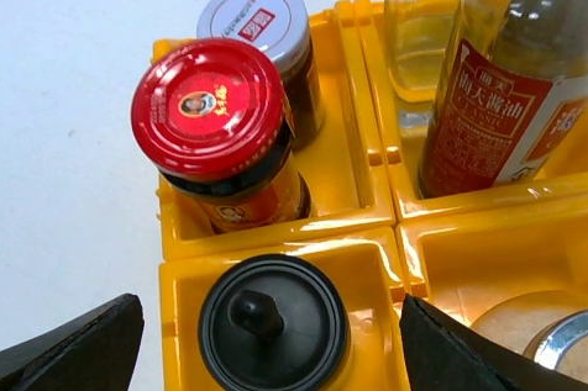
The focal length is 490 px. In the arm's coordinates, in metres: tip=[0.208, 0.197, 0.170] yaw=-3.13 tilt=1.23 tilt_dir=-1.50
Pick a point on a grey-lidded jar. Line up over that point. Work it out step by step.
Grey-lidded jar: at (261, 12)
Where the gripper would land: (280, 320)
Offset right in the image ≈ -0.020 m
Offset up in the image ≈ 0.177 m
Image right, in the arm's axes = (cos(yaw), sin(yaw)) = (cos(-3.13), sin(-3.13)) = (-1.000, -0.012)
Image up, in the arm's axes = (-sin(yaw), cos(yaw)) = (0.012, -1.000)
Move = offset right · image right + offset up · image up = -0.020 · (-1.000, -0.012) + 0.177 · (0.012, -1.000) = (0.022, -0.177) m
Goal = tip + move = (0.208, 0.197) + (0.022, -0.177) = (0.230, 0.020) m
Distance to move = √(0.022² + (-0.177)²) = 0.178 m
Already lined up (within 0.02 m)? 0.178 ≥ 0.02, so no
